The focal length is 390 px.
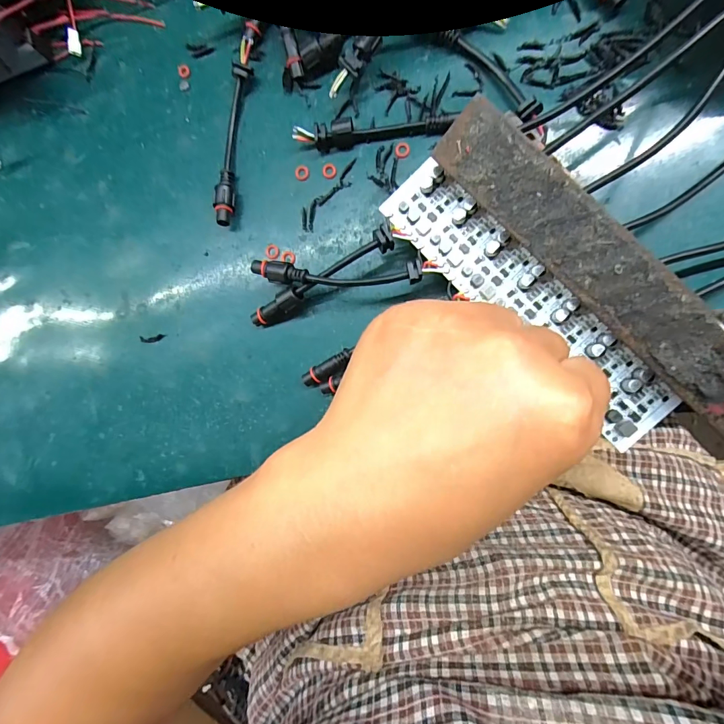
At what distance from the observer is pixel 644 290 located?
16.7 cm

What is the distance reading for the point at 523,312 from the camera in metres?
0.199

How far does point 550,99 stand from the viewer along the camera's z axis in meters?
0.213

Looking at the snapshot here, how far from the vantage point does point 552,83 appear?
0.213 meters

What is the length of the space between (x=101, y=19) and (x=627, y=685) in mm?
488

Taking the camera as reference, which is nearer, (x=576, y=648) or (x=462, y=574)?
(x=576, y=648)

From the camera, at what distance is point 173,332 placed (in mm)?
250

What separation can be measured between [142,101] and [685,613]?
1.515 feet

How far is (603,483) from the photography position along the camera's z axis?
0.284m

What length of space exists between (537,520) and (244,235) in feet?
0.877

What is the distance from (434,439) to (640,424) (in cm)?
13.8

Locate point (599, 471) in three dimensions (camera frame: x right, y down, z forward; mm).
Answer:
(175, 80, 286)

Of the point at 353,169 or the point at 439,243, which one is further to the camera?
the point at 353,169

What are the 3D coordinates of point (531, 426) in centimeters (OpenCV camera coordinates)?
(4.6, 1.8, 10.6)

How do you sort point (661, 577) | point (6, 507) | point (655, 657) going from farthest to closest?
point (6, 507), point (661, 577), point (655, 657)

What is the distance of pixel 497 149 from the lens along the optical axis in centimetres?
17.5

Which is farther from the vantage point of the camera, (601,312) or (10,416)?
(10,416)

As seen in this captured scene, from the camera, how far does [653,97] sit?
0.210 metres

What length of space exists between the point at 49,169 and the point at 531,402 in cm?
33.0

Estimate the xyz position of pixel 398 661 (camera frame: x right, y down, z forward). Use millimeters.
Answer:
(21, 168, 219)

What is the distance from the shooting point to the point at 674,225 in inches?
8.13

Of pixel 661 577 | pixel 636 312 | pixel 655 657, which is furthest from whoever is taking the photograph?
pixel 661 577

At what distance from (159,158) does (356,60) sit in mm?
137
